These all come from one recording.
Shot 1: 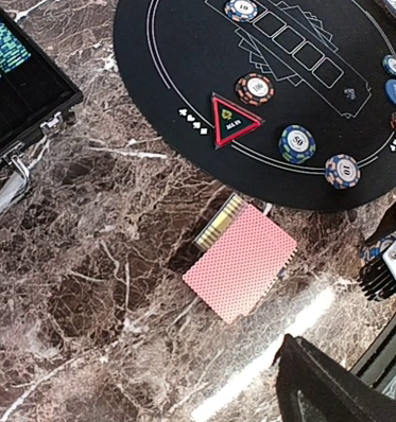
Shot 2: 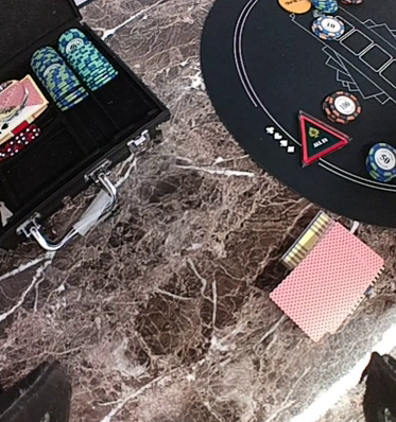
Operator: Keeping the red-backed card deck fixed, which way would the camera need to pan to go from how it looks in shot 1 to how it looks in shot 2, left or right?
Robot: left
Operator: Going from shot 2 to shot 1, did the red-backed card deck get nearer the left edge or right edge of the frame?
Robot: left edge
